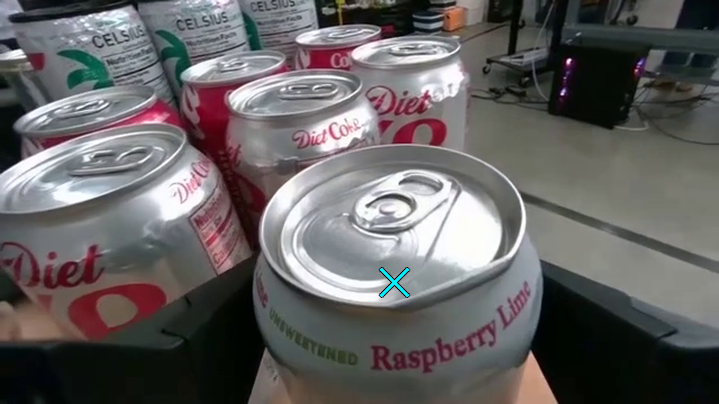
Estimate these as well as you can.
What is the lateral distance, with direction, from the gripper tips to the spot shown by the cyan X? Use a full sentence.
Centering the tool tip on the spot shown by the cyan X calls for a sideways translation of 0.005 m to the left.
